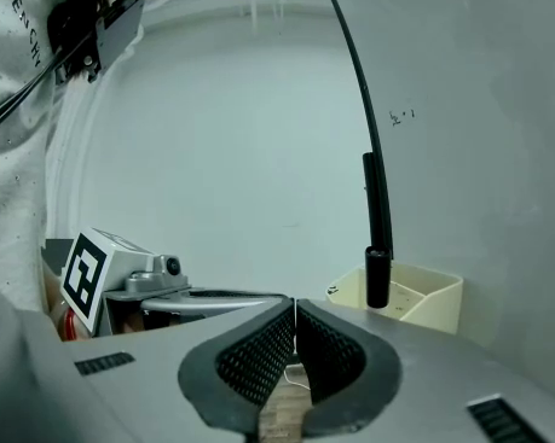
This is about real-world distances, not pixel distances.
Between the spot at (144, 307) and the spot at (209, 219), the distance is 1.35 meters.
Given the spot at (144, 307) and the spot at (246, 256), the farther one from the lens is the spot at (246, 256).
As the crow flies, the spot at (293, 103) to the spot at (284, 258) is 1.33 meters.
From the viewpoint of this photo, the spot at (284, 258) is 1.41 meters away.
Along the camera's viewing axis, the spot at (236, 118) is 1.38 meters out.
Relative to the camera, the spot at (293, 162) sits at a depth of 1.40 meters.
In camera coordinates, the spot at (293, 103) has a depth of 1.39 meters.
